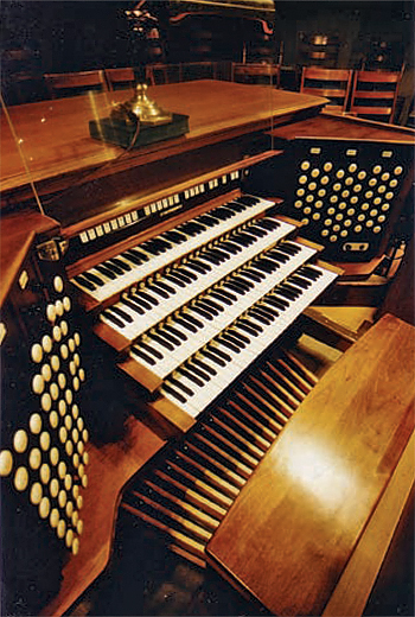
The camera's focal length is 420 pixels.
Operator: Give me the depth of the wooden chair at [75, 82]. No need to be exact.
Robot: 3.00 m
